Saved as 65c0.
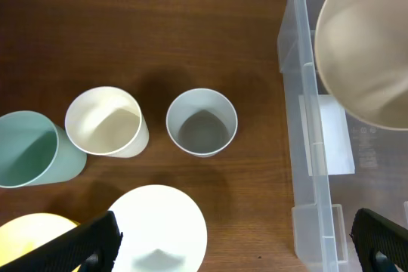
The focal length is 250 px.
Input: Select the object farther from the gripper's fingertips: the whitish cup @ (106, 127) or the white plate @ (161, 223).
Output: the whitish cup
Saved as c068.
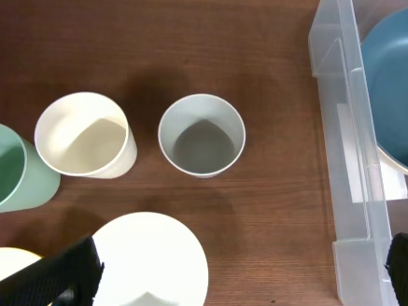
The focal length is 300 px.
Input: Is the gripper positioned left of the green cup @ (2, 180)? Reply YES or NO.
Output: NO
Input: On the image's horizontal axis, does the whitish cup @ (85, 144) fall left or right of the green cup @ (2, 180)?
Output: right
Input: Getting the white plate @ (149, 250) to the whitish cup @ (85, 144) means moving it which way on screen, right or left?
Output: left
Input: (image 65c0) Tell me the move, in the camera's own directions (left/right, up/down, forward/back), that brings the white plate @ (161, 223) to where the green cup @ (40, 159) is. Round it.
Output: left 15 centimetres / up 8 centimetres / back 0 centimetres
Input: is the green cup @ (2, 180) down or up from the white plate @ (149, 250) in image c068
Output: up
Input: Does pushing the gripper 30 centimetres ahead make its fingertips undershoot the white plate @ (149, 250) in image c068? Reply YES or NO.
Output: NO
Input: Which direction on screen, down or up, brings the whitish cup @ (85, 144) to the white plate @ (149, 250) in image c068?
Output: down
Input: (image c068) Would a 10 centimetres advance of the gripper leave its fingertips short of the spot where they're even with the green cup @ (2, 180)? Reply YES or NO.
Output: YES
